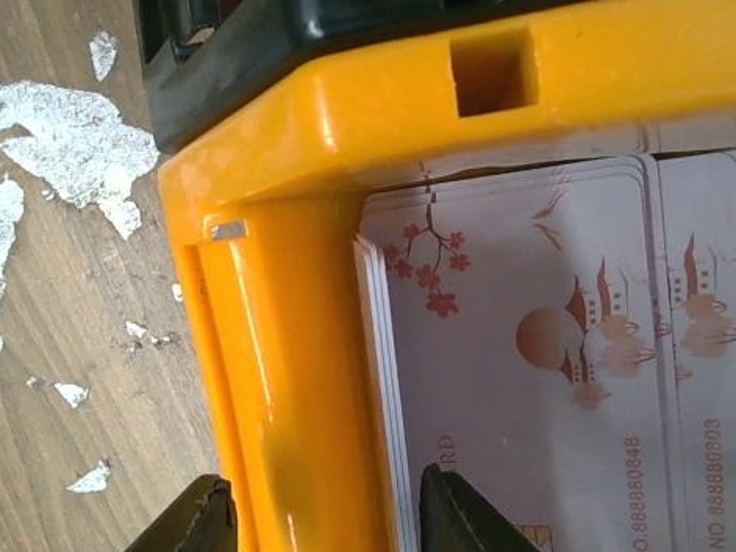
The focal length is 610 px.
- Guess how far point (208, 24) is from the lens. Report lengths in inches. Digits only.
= 3.6
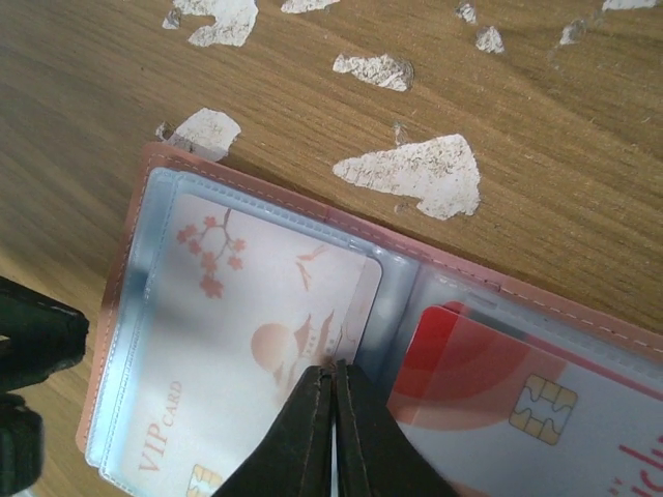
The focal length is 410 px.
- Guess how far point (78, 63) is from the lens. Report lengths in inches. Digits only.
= 5.2
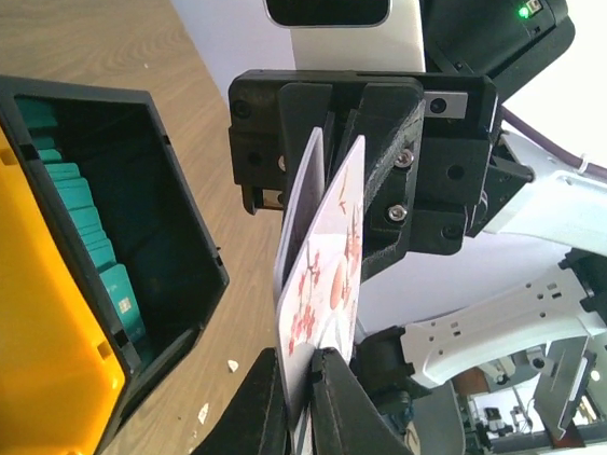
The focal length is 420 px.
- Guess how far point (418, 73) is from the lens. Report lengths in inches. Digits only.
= 6.2
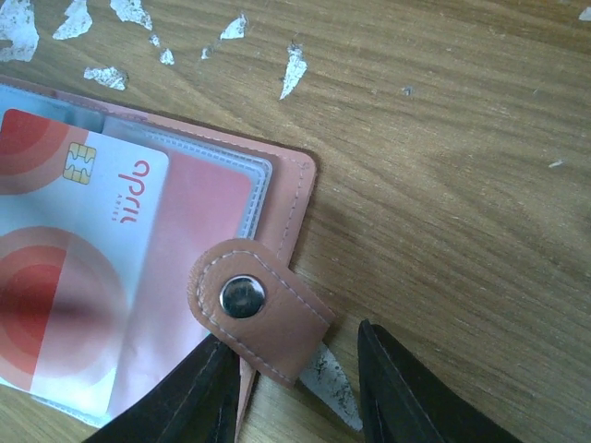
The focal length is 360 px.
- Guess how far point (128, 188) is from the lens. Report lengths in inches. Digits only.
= 4.2
